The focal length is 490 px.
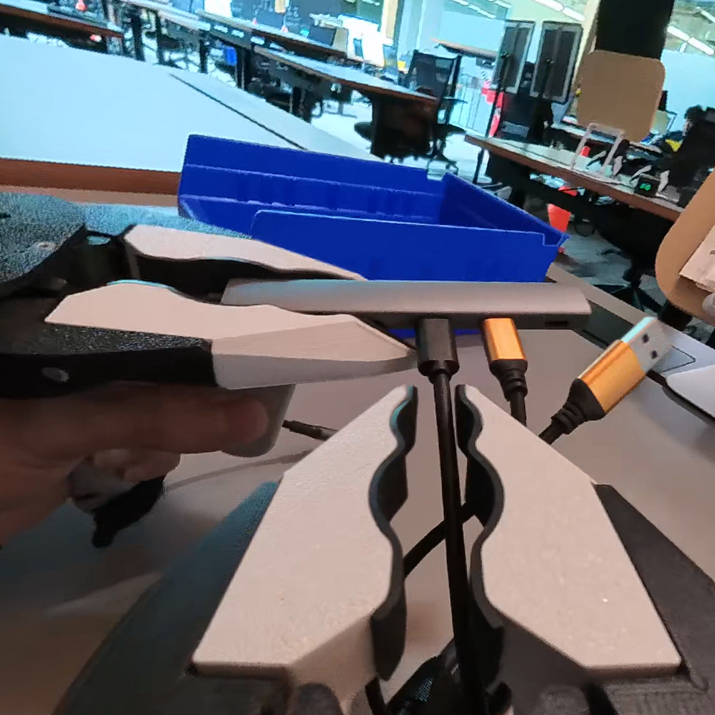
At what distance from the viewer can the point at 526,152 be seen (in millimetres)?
2091

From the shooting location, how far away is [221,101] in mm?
1316

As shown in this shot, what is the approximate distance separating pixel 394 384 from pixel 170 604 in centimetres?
30.8

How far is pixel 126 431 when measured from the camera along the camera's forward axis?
161 mm

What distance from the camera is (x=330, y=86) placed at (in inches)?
133.82

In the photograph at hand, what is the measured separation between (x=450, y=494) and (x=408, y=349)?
5.6 centimetres

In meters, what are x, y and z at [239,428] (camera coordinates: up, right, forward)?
(-0.025, -0.035, 0.163)

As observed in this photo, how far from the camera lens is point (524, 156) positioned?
6.539 ft

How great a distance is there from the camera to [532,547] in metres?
0.07

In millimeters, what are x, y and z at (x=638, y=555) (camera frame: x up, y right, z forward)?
(-32, 46, 68)

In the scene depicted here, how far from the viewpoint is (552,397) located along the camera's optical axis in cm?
38.7

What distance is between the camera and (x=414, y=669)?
0.18 meters

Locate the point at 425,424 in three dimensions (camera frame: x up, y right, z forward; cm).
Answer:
(-4.9, 5.1, 33.3)

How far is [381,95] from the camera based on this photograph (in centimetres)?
349.9
